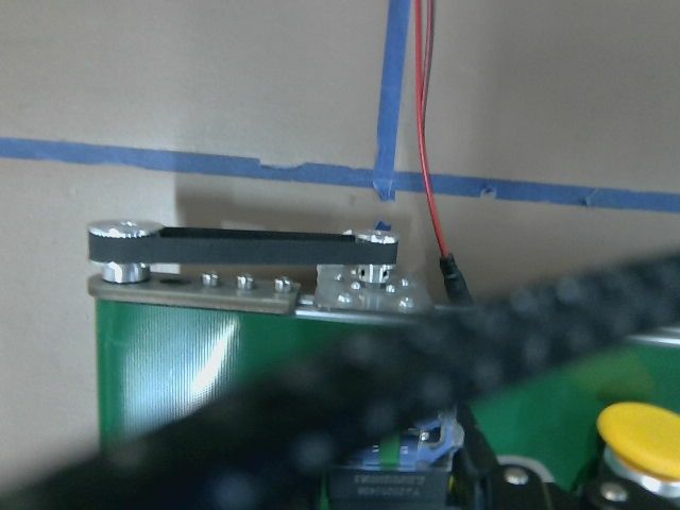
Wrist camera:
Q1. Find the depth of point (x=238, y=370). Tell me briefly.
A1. By my estimate, point (x=238, y=370) is 19 centimetres from the camera.

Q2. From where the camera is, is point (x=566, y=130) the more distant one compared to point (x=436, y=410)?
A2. Yes.

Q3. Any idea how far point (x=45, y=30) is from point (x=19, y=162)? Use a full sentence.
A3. Measured point to point, point (x=45, y=30) and point (x=19, y=162) are 7 centimetres apart.

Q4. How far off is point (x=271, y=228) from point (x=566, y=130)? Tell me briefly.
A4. Going straight from point (x=566, y=130) to point (x=271, y=228) covers 15 centimetres.

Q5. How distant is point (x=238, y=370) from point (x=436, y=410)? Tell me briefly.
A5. Point (x=436, y=410) and point (x=238, y=370) are 8 centimetres apart.

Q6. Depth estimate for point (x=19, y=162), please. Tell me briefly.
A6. From the lens, point (x=19, y=162) is about 25 centimetres away.

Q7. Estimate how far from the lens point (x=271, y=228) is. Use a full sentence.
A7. The distance from the camera to point (x=271, y=228) comes out to 25 centimetres.

